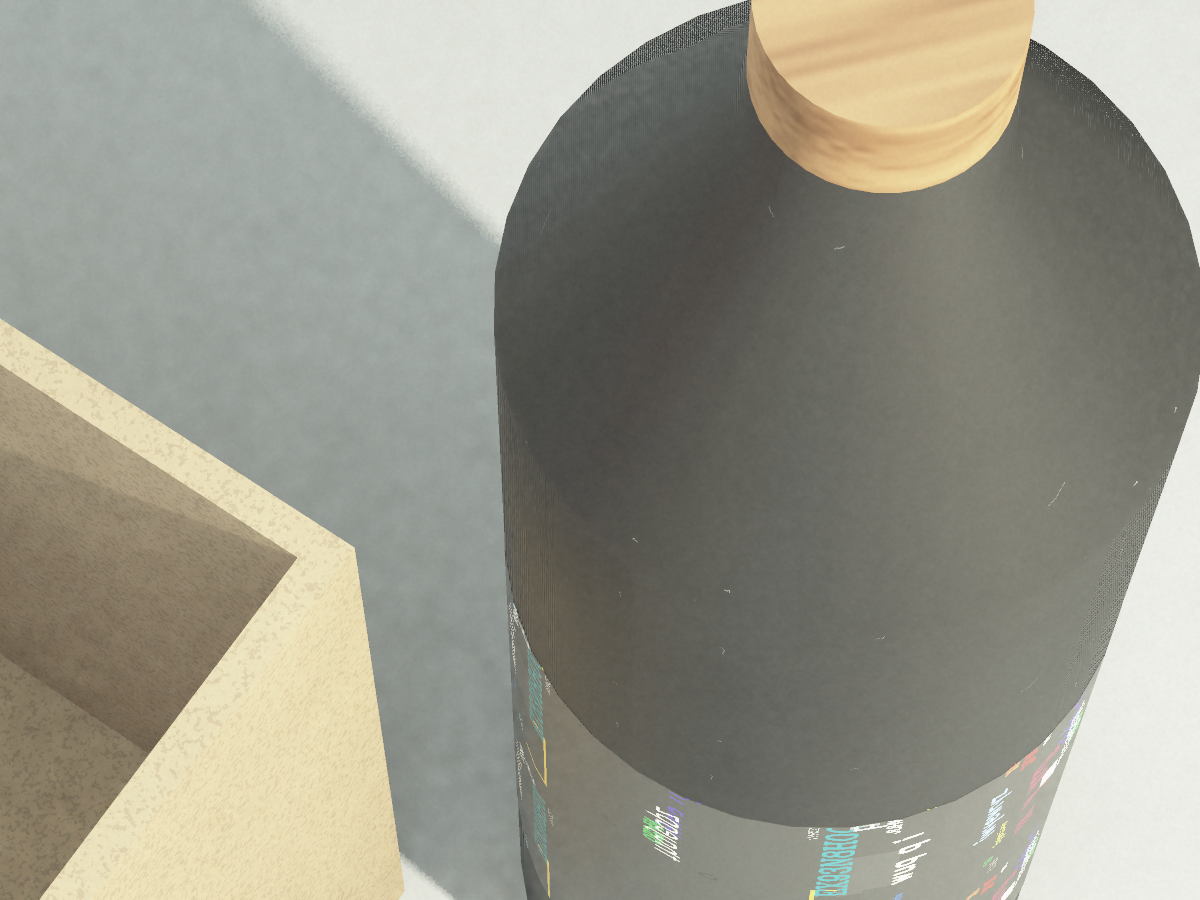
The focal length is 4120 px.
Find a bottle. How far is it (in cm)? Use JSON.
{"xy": [826, 449], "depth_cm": 47.4}
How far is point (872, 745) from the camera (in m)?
0.53
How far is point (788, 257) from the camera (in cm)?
45.8
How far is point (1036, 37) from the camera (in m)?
0.78
